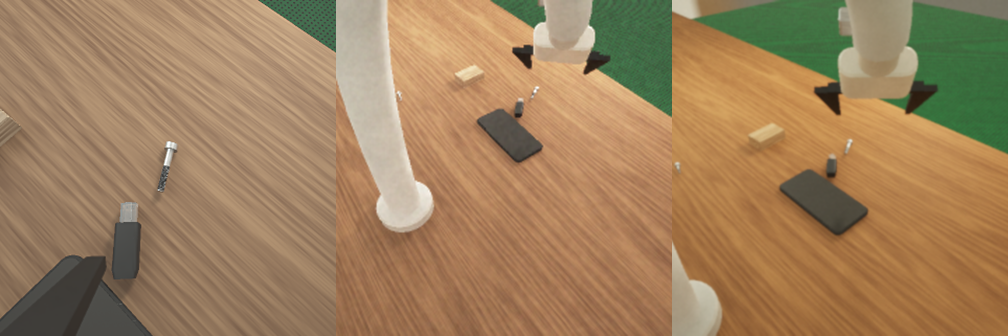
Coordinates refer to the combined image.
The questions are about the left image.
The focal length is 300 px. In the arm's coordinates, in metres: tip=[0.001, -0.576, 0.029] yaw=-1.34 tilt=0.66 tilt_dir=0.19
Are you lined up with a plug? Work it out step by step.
Plug: at (127, 243)
Going straight down, the gripper lands at: (215, 264)
Offset right in the picture ~ -0.063 m
Offset up in the picture ~ 0.015 m
Picture right, in the arm's axes = (cos(yaw), sin(yaw)) = (cos(-1.34), sin(-1.34)) = (0.229, -0.973)
Picture up, in the arm's axes = (-sin(yaw), cos(yaw)) = (0.973, 0.229)
Move = offset right * picture right + offset up * picture up = -0.063 * (0.229, -0.973) + 0.015 * (0.973, 0.229) = (0.000, 0.065) m
Target = tip + move = (0.001, -0.576) + (0.000, 0.065) = (0.001, -0.511) m
Distance to move = sqrt(0.000**2 + 0.065**2) = 0.065 m
Lined up (within 0.02 m)? 0.065 >= 0.02, so no
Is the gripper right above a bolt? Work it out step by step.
Bolt: at (166, 164)
Going straight down, the gripper lands at: (215, 264)
Offset right in the picture ~ -0.038 m
Offset up in the picture ~ 0.076 m
Picture right, in the arm's axes = (cos(yaw), sin(yaw)) = (cos(-1.34), sin(-1.34)) = (0.229, -0.973)
Picture up, in the arm's axes = (-sin(yaw), cos(yaw)) = (0.973, 0.229)
Move = offset right * picture right + offset up * picture up = -0.038 * (0.229, -0.973) + 0.076 * (0.973, 0.229) = (0.065, 0.054) m
Target = tip + move = (0.001, -0.576) + (0.065, 0.054) = (0.066, -0.522) m
Distance to move = sqrt(0.065**2 + 0.054**2) = 0.085 m
Lined up (within 0.02 m)? 0.085 >= 0.02, so no
